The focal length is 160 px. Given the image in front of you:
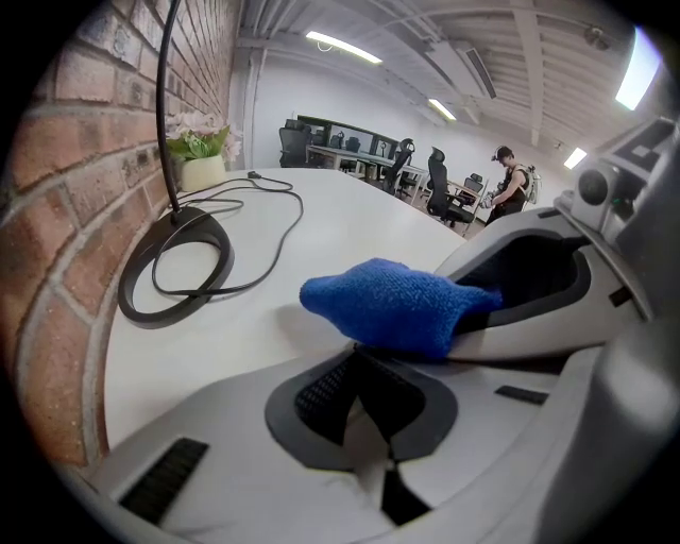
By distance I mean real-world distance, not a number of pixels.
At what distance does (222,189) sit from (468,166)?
5463 mm

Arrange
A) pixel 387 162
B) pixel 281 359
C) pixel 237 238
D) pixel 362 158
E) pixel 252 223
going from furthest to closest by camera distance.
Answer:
pixel 387 162 > pixel 362 158 > pixel 252 223 > pixel 237 238 > pixel 281 359

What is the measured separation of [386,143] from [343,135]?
129.1 centimetres

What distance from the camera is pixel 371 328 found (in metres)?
0.066

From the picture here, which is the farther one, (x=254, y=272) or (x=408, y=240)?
(x=408, y=240)

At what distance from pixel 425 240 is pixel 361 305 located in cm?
26.6

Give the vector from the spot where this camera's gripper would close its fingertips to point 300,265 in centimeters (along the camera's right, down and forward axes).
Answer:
(-6.7, -5.3, 6.2)

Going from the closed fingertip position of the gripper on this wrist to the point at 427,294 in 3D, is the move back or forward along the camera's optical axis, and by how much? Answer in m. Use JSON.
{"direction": "back", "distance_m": 0.053}

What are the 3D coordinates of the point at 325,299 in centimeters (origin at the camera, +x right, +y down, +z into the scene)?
(-1.4, 1.8, 8.2)

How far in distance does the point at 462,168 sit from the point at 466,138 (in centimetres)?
95.0

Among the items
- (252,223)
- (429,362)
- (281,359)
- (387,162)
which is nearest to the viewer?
(429,362)

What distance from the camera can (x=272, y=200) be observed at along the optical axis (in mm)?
293

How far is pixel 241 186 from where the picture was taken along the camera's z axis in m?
0.329

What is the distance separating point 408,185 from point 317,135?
7.965 feet

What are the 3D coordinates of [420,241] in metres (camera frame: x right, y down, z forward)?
(0.122, -0.042, 0.280)

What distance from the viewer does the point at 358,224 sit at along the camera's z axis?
27.6 cm

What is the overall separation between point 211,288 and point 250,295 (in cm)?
3.6

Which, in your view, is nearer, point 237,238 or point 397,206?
point 237,238

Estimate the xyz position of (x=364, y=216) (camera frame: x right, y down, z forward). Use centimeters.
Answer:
(2.3, -9.8, 31.4)

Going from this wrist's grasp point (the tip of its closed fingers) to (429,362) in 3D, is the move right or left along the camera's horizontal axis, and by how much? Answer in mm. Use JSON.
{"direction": "right", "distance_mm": 32}

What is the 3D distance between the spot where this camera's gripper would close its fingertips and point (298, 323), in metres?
0.054

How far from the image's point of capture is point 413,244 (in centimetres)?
26.4

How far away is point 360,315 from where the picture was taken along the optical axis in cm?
6.8

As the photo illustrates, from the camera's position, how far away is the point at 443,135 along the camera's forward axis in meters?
3.666

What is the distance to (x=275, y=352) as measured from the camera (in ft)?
0.328

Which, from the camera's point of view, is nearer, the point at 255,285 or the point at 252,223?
the point at 255,285

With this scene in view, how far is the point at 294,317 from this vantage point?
0.125 m
